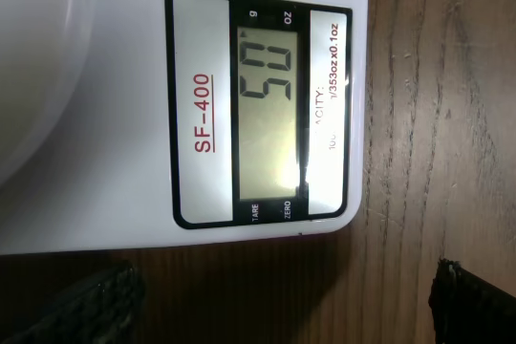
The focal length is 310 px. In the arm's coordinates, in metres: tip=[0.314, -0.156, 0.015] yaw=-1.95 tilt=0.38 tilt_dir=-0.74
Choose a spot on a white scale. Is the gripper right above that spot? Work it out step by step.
White scale: at (200, 152)
Spot straight below the gripper: (278, 251)
Gap right in the picture ≈ -0.025 m
Gap up in the picture ≈ 0.039 m
Picture right, in the arm's axes = (cos(yaw), sin(yaw)) = (cos(-1.95), sin(-1.95)) = (-0.370, -0.929)
Picture up, in the arm's axes = (-sin(yaw), cos(yaw)) = (0.929, -0.370)
Move = gap right · picture right + gap up · picture up = -0.025 · (-0.370, -0.929) + 0.039 · (0.929, -0.370) = (0.045, 0.009) m
Goal = tip + move = (0.314, -0.156) + (0.045, 0.009) = (0.359, -0.147) m
Length of the move = √(0.045² + 0.009²) = 0.046 m
Lined up (within 0.02 m)? 0.046 ≥ 0.02, so no
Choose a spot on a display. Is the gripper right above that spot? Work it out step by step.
Display: at (266, 46)
Spot straight below the gripper: (278, 251)
Gap right in the picture ≈ -0.006 m
Gap up in the picture ≈ 0.072 m
Picture right, in the arm's axes = (cos(yaw), sin(yaw)) = (cos(-1.95), sin(-1.95)) = (-0.370, -0.929)
Picture up, in the arm's axes = (-sin(yaw), cos(yaw)) = (0.929, -0.370)
Move = gap right · picture right + gap up · picture up = -0.006 · (-0.370, -0.929) + 0.072 · (0.929, -0.370) = (0.069, -0.021) m
Goal = tip + move = (0.314, -0.156) + (0.069, -0.021) = (0.383, -0.177) m
Length of the move = √(0.069² + (-0.021)²) = 0.072 m
Lined up (within 0.02 m)? 0.072 ≥ 0.02, so no
